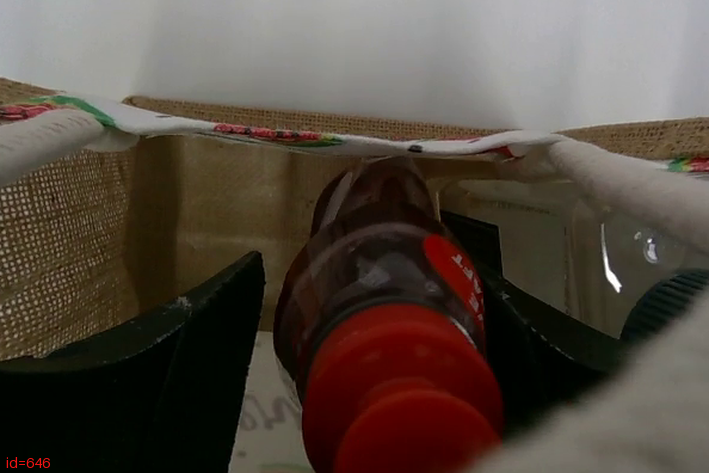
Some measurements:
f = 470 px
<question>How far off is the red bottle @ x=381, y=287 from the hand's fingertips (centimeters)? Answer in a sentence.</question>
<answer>Distance is 5.6 centimetres.</answer>
